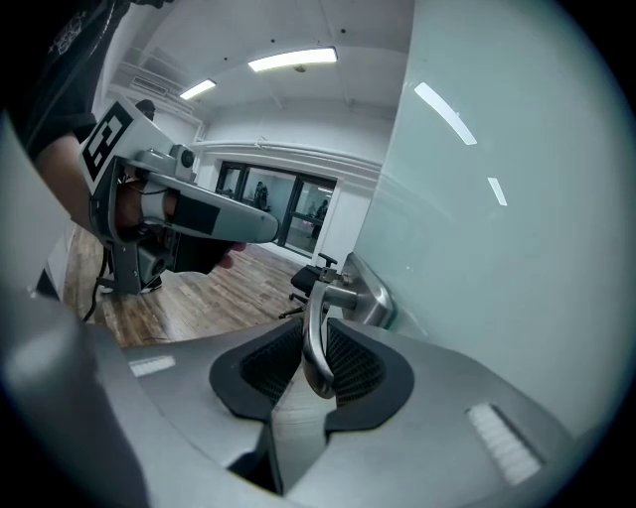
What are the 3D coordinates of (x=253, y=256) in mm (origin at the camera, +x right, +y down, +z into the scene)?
(-1047, 141, 2307)

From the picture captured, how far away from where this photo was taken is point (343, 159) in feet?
6.630

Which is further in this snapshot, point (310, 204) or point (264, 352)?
point (310, 204)

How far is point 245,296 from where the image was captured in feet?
4.664

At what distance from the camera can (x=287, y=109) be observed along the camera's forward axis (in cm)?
219.6

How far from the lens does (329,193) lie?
2.578 meters

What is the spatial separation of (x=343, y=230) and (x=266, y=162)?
76.70 inches

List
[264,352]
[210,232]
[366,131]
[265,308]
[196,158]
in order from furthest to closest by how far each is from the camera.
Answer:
[196,158], [366,131], [265,308], [210,232], [264,352]

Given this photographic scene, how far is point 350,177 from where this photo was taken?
226.0cm

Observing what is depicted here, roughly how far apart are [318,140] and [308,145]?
0.860 ft

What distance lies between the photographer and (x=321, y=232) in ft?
8.002

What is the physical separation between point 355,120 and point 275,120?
147.1 cm

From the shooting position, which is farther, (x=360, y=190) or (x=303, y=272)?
(x=360, y=190)

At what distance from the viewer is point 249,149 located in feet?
7.871

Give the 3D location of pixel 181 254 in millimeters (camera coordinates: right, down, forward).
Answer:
(-121, 6, 105)

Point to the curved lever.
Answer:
[309, 333]

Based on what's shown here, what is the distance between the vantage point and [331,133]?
2.119 m

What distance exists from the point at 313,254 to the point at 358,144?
76.73 inches
